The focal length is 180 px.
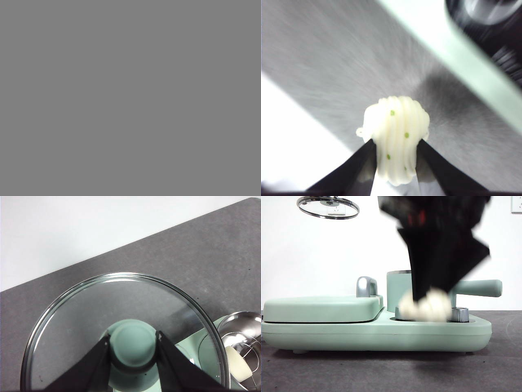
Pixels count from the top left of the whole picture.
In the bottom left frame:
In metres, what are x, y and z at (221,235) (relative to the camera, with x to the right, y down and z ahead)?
(0.324, -0.218, 0.689)

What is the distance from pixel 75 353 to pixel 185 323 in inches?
11.15

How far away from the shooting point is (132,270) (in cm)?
59.0

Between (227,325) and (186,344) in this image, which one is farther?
(186,344)

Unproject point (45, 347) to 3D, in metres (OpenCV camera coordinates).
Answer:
(-0.210, 0.128, 0.444)

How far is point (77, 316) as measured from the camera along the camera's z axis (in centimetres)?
47.5

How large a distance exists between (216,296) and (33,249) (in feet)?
1.717

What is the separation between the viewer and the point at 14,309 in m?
0.505

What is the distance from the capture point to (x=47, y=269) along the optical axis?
55.2cm

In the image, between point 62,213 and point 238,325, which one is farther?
point 62,213

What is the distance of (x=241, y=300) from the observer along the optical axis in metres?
0.547

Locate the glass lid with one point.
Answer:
[121, 330]

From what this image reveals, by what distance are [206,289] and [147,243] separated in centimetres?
25.5

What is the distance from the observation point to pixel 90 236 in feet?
1.777

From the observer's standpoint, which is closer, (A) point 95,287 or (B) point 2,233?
(A) point 95,287

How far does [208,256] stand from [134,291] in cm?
30.4

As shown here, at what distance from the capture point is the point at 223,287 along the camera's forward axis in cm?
56.9

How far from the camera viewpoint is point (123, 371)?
0.328 ft
